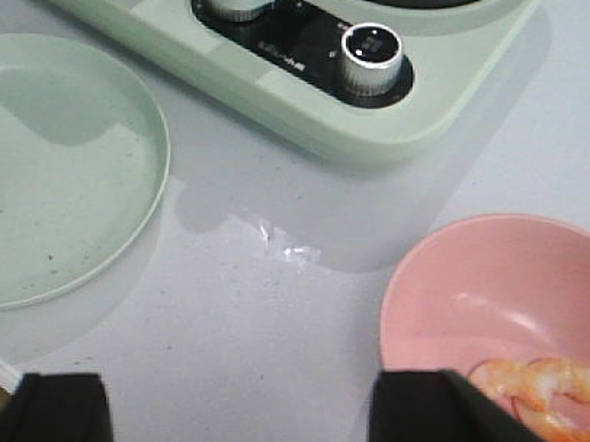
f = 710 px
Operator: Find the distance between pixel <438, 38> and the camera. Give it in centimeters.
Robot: 40.3 centimeters
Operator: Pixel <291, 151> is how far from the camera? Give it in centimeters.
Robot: 42.5 centimeters
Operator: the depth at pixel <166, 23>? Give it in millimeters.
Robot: 389 millimeters
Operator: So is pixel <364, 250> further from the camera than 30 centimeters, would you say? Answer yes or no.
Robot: yes
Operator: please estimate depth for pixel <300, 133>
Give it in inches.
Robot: 15.0 inches
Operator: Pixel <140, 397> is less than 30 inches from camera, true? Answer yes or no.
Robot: yes
